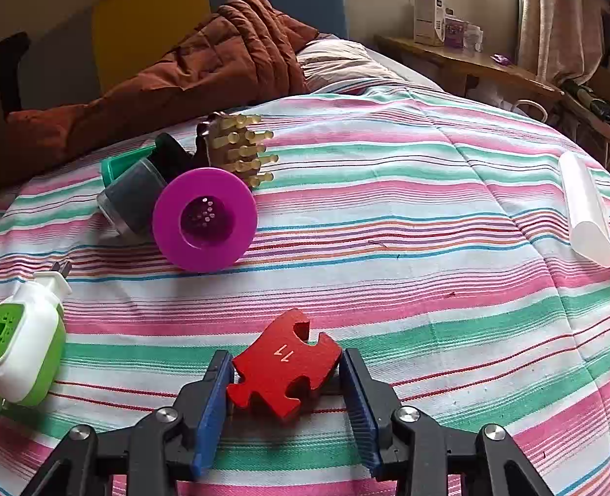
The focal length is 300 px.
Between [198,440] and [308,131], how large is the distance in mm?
265

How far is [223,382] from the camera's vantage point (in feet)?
0.31

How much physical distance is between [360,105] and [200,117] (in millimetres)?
192

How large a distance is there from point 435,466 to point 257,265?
0.13 m

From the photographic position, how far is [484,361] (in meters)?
0.11

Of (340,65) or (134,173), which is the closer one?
(134,173)

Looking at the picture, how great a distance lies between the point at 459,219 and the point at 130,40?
3.065 ft

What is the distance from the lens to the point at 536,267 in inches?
5.86

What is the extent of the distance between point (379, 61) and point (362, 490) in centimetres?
72.1

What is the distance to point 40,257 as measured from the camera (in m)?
0.18

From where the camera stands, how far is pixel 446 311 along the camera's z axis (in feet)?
0.44

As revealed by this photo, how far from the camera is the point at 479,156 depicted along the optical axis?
0.808 ft

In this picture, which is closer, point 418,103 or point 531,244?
point 531,244

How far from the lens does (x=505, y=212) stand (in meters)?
0.19

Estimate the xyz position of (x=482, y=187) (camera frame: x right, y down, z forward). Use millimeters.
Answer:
(143, -52, 210)

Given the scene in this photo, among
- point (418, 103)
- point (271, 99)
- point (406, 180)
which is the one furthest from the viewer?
point (271, 99)

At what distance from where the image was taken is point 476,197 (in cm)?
19.9

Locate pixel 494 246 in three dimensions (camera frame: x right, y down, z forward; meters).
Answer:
(0.120, -0.004, 0.165)

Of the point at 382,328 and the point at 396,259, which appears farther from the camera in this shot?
the point at 396,259

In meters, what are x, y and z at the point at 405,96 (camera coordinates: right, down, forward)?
(0.131, -0.198, 0.340)

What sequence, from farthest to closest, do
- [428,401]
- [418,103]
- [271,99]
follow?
[271,99], [418,103], [428,401]

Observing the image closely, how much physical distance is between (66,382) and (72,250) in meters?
0.11

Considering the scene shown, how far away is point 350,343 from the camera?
0.13m
